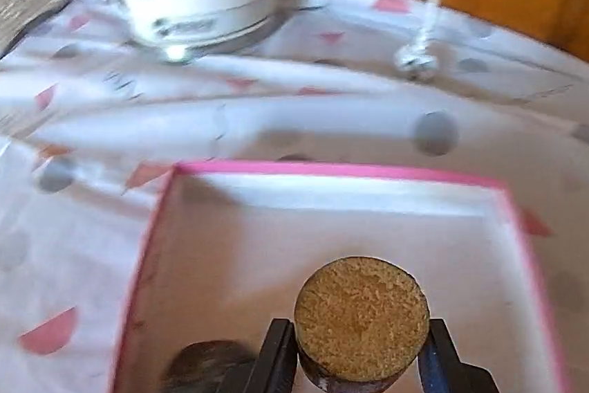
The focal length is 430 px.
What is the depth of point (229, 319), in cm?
19.2
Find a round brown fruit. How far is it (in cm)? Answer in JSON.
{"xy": [361, 325], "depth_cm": 10.5}
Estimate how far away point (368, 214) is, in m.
0.241
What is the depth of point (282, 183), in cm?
22.8
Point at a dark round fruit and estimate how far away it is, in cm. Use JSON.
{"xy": [200, 373], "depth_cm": 14.4}
